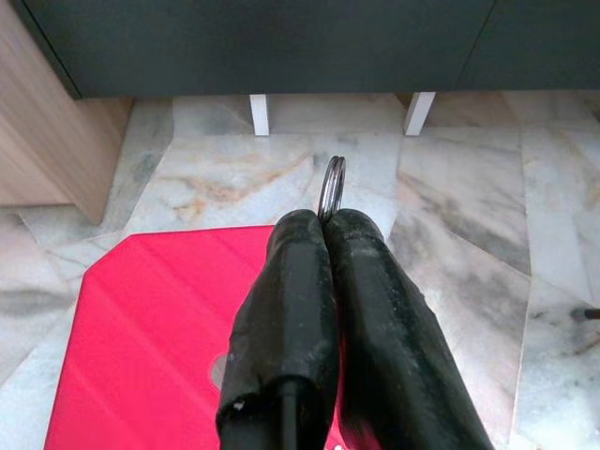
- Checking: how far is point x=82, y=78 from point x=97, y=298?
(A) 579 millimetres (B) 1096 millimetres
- A
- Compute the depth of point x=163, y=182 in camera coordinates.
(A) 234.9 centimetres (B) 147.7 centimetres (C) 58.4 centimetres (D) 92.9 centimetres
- D
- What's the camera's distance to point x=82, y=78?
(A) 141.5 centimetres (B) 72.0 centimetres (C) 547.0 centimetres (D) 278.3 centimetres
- B
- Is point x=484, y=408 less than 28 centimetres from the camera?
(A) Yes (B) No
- B
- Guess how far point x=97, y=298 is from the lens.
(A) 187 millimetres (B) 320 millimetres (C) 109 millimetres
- B
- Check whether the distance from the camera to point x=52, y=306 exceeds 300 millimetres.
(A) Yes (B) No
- A
